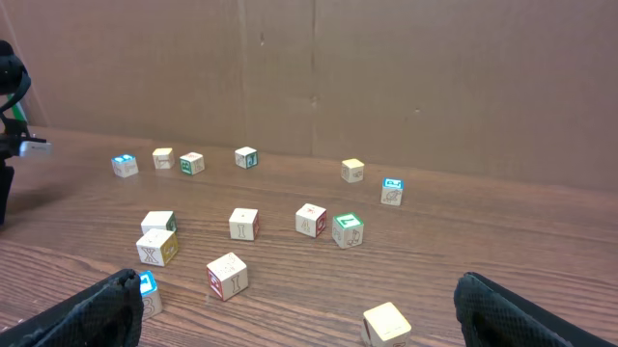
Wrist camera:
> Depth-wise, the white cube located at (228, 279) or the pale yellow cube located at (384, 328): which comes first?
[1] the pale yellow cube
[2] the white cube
1
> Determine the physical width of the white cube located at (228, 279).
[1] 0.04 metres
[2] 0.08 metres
1
